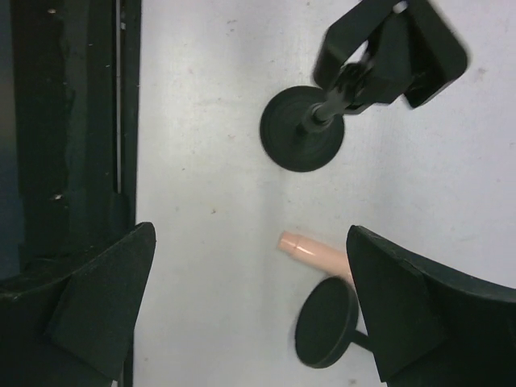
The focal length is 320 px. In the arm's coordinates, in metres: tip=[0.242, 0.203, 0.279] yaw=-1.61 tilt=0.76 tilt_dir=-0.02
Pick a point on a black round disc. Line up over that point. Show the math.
Black round disc: at (298, 151)
Going straight down, the gripper lands at: (257, 184)
Gap right in the picture: about 0.054 m
Gap up in the picture: about 0.045 m
Picture right, in the arm's axes = (cos(yaw), sin(yaw)) = (cos(-1.61), sin(-1.61)) = (-0.039, -0.999)
Picture up, in the arm's axes = (-sin(yaw), cos(yaw)) = (0.999, -0.039)
Move = gap right * picture right + gap up * picture up = 0.054 * (-0.039, -0.999) + 0.045 * (0.999, -0.039) = (0.043, -0.056) m
New position = tip + move = (0.242, 0.203) + (0.043, -0.056) = (0.285, 0.147) m
Length of the move = sqrt(0.043^2 + (-0.056)^2) = 0.071 m
Lined up before the move (within 0.02 m)? 0.071 >= 0.02, so no
